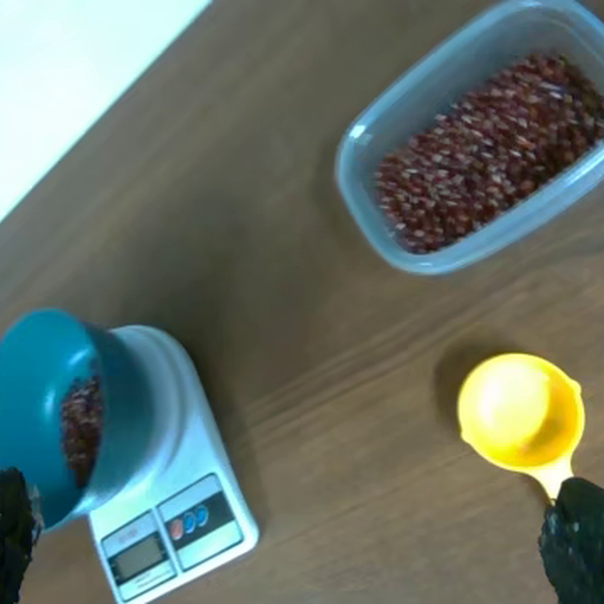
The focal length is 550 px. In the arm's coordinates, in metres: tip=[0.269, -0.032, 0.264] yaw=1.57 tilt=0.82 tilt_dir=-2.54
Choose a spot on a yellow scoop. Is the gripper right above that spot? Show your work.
Yellow scoop: at (519, 403)
Spot straight below the gripper: (531, 447)
Error right in the image ≈ -0.005 m
Error up in the image ≈ 0.025 m
Image right, in the arm's axes = (cos(yaw), sin(yaw)) = (cos(1.57), sin(1.57)) = (0.001, 1.000)
Image up, in the arm's axes = (-sin(yaw), cos(yaw)) = (-1.000, 0.001)
Move = error right × image right + error up × image up = -0.005 × (0.001, 1.000) + 0.025 × (-1.000, 0.001) = (-0.025, -0.005) m
Goal = tip + move = (0.269, -0.032) + (-0.025, -0.005) = (0.244, -0.037) m
Length of the move = √((-0.025)² + (-0.005)²) = 0.025 m
Lined up (within 0.02 m)? 0.025 ≥ 0.02, so no
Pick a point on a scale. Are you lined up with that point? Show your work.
Scale: at (175, 527)
Spot straight below the gripper: (531, 447)
Error right in the image ≈ -0.268 m
Error up in the image ≈ -0.067 m
Image right, in the arm's axes = (cos(yaw), sin(yaw)) = (cos(1.57), sin(1.57)) = (0.001, 1.000)
Image up, in the arm's axes = (-sin(yaw), cos(yaw)) = (-1.000, 0.001)
Move = error right × image right + error up × image up = -0.268 × (0.001, 1.000) + (-0.067) × (-1.000, 0.001) = (0.067, -0.268) m
Goal = tip + move = (0.269, -0.032) + (0.067, -0.268) = (0.336, -0.300) m
Length of the move = √(0.067² + (-0.268)²) = 0.276 m
Lined up (within 0.02 m)? 0.276 ≥ 0.02, so no
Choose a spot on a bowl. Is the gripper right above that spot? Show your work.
Bowl: at (529, 26)
Spot straight below the gripper: (531, 447)
Error right in the image ≈ 0.026 m
Error up in the image ≈ 0.234 m
Image right, in the arm's axes = (cos(yaw), sin(yaw)) = (cos(1.57), sin(1.57)) = (0.001, 1.000)
Image up, in the arm's axes = (-sin(yaw), cos(yaw)) = (-1.000, 0.001)
Move = error right × image right + error up × image up = 0.026 × (0.001, 1.000) + 0.234 × (-1.000, 0.001) = (-0.234, 0.026) m
Goal = tip + move = (0.269, -0.032) + (-0.234, 0.026) = (0.035, -0.006) m
Length of the move = √((-0.234)² + 0.026²) = 0.235 m
Lined up (within 0.02 m)? 0.235 ≥ 0.02, so no
